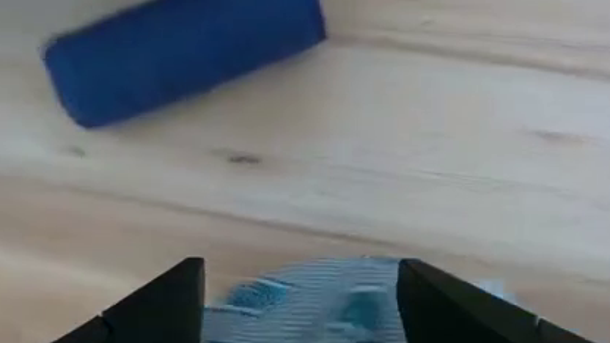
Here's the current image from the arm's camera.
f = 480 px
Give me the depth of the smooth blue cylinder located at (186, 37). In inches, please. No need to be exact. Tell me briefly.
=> Depth: 7 in.
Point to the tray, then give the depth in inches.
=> I don't see the tray anywhere in the frame.
